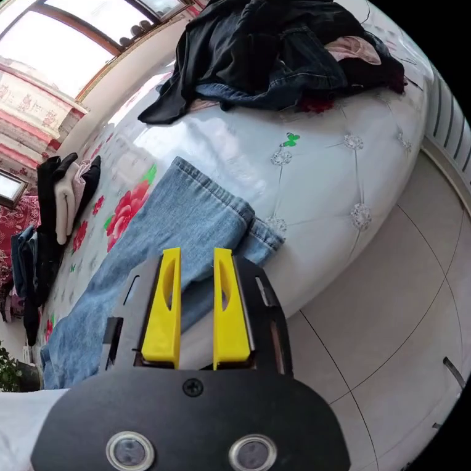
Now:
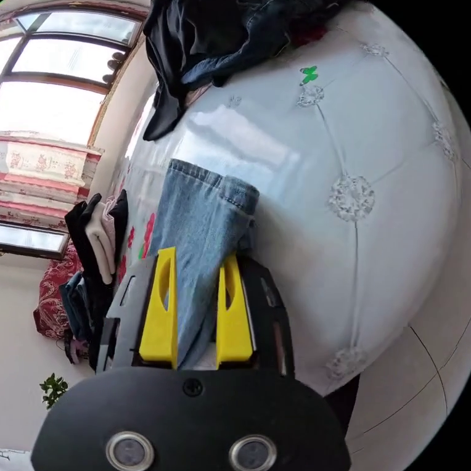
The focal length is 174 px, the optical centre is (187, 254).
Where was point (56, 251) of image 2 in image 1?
[9, 198]
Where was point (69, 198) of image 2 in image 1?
[38, 147]
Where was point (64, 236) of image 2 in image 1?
[20, 184]
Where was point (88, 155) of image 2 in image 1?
[73, 109]
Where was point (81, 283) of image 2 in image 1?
[33, 237]
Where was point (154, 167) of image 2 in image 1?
[140, 149]
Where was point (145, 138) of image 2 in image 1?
[140, 118]
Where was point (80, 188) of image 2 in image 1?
[53, 139]
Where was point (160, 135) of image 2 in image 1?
[155, 123]
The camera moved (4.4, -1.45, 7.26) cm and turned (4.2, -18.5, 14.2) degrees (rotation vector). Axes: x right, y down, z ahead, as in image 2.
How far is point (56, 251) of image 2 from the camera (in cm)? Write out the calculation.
In image 1: (9, 198)
Lens distortion: too large to triangulate
Depth ≈ 148.4 cm
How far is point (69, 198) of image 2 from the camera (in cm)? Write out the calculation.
In image 1: (38, 147)
Lens distortion: too large to triangulate
Depth ≈ 152.5 cm
